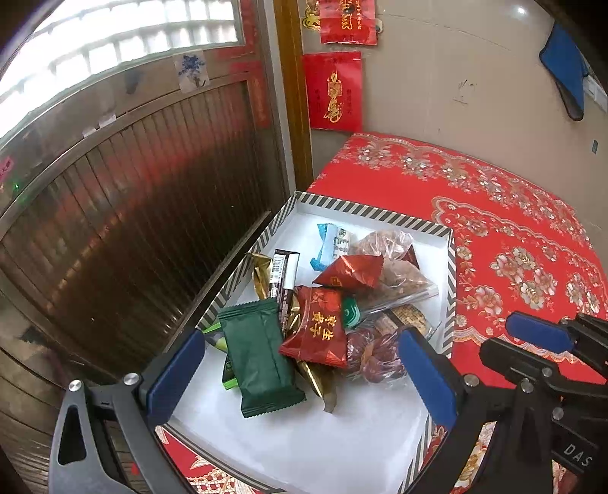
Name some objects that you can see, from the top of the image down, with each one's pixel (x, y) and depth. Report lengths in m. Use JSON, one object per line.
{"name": "red snack packet", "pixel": [334, 80], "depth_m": 0.527}
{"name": "blue and white packet", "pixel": [336, 241], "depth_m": 0.271}
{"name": "clear plastic snack bag", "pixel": [391, 244], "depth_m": 0.248}
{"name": "red snack packet", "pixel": [355, 273], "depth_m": 0.187}
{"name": "clear plastic snack bag", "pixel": [400, 283], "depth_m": 0.195}
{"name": "green snack packet", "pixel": [351, 315], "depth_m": 0.211}
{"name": "green snack packet", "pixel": [214, 334], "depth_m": 0.198}
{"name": "red snack packet", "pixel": [320, 337], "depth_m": 0.180}
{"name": "clear plastic snack bag", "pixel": [372, 356], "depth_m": 0.166}
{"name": "green snack packet", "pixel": [265, 377], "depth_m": 0.166}
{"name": "gold foil wrapper", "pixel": [320, 377], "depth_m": 0.163}

